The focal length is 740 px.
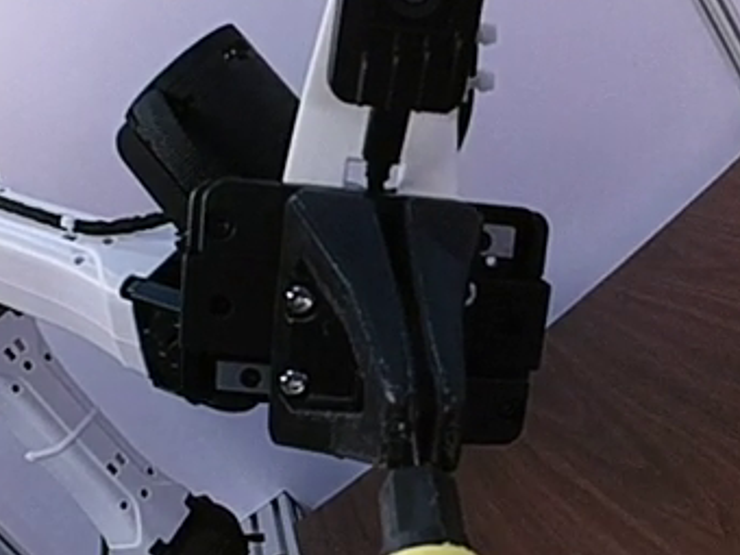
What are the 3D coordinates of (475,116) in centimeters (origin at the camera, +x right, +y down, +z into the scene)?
(10.6, -16.2, 72.9)

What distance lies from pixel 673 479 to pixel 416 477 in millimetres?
402

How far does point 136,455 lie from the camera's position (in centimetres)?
49.8

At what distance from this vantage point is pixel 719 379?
0.50 meters

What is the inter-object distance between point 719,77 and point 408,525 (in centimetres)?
84.2

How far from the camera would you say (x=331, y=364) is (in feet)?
0.59

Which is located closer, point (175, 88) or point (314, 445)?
point (314, 445)

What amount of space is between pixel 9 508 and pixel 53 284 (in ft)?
1.61

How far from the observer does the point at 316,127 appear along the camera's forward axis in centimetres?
20.3

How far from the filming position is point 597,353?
63.5cm

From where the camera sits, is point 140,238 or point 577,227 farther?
point 577,227

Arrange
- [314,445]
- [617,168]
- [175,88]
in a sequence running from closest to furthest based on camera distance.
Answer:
1. [314,445]
2. [175,88]
3. [617,168]

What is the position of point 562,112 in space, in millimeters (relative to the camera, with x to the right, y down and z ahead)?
(204, -174, 750)

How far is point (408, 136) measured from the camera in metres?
0.20

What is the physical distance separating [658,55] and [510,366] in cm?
68.6

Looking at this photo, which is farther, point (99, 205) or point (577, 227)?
point (577, 227)

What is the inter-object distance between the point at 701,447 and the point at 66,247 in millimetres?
414

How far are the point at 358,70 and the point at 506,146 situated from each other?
1.926 ft

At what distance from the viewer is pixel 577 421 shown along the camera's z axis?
1.892 feet

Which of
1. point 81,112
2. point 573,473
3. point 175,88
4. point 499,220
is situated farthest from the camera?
point 81,112

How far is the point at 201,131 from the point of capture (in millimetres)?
259

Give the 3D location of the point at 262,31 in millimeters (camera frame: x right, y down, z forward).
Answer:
(-104, -232, 670)

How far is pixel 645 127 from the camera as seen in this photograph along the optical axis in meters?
0.78
